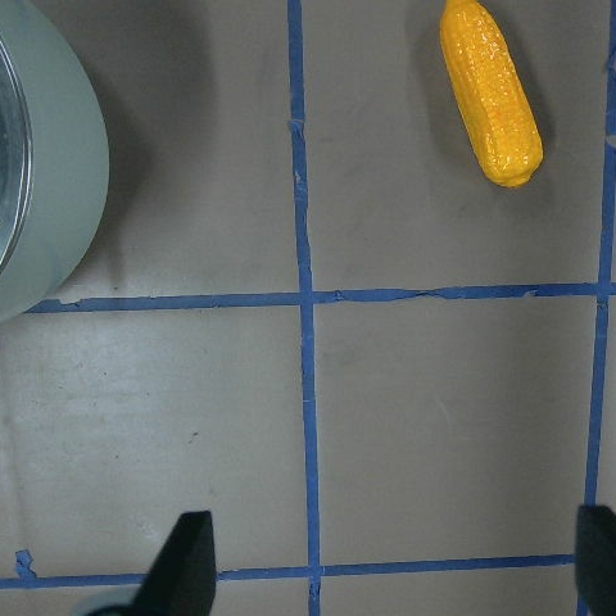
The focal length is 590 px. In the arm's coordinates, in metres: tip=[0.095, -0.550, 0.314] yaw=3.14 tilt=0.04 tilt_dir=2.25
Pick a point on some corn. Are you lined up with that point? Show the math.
Corn: pixel (499, 121)
Spot straight below the gripper: (352, 331)
Offset right in the image ≈ 0.103 m
Offset up in the image ≈ 0.152 m
Image right, in the arm's axes = (cos(yaw), sin(yaw)) = (cos(3.14), sin(3.14)) = (-1.000, 0.002)
Image up, in the arm's axes = (-sin(yaw), cos(yaw)) = (-0.002, -1.000)
Move = offset right * image right + offset up * image up = 0.103 * (-1.000, 0.002) + 0.152 * (-0.002, -1.000) = (-0.103, -0.152) m
Goal = tip + move = (0.095, -0.550) + (-0.103, -0.152) = (-0.008, -0.702) m
Distance to move = sqrt((-0.103)^2 + (-0.152)^2) = 0.184 m
Lined up (within 0.02 m)? 0.184 >= 0.02, so no
